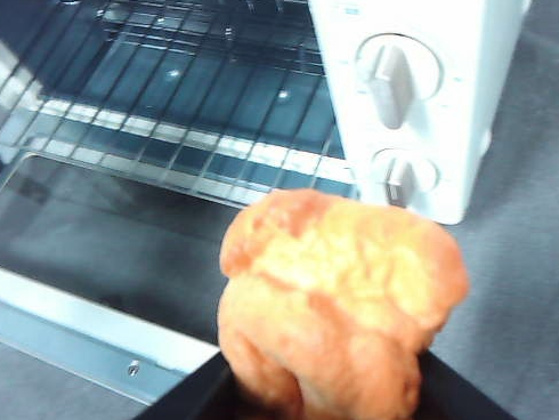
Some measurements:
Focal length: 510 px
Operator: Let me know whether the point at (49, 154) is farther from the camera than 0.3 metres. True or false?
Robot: true
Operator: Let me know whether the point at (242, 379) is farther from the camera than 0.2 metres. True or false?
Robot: false
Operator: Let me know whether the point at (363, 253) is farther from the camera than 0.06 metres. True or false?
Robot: true
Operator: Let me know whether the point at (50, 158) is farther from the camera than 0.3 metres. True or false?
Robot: true
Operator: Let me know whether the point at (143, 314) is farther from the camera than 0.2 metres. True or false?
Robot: true
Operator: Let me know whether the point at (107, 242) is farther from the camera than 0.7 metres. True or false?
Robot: false
